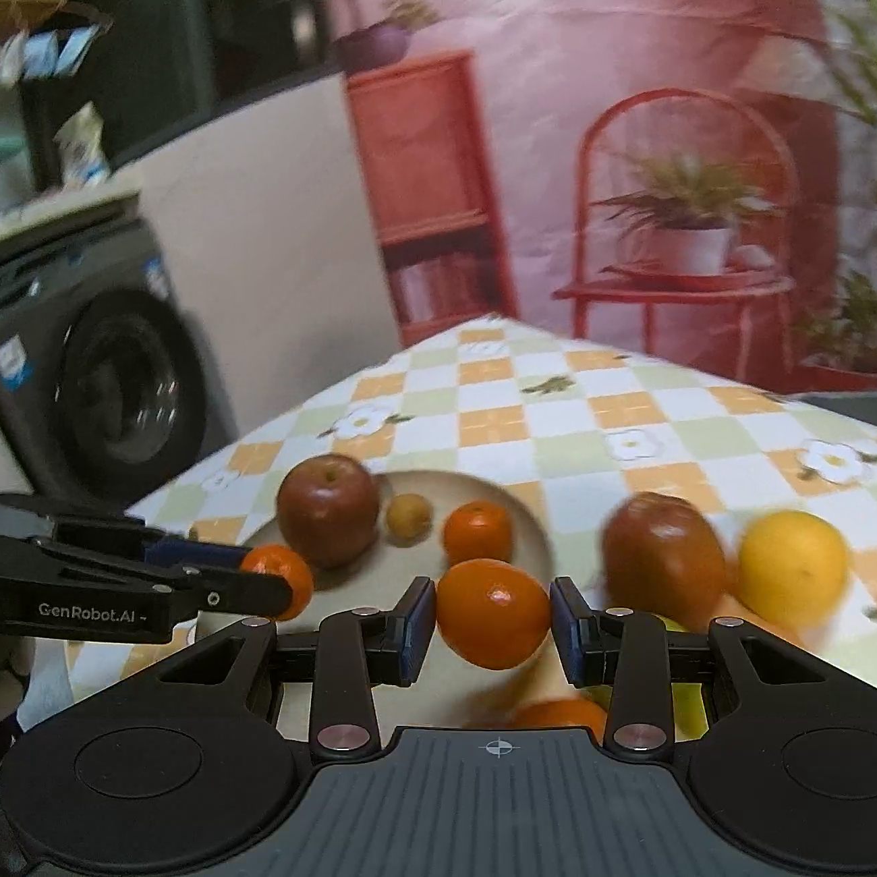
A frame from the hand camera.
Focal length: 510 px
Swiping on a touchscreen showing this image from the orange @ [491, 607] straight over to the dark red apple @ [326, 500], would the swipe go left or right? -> left
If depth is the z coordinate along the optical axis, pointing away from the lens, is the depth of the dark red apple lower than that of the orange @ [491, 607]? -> no
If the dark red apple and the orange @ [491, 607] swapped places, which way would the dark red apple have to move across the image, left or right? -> right
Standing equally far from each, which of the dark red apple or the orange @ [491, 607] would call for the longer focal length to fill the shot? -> the orange
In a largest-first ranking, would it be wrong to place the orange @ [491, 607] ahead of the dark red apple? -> yes
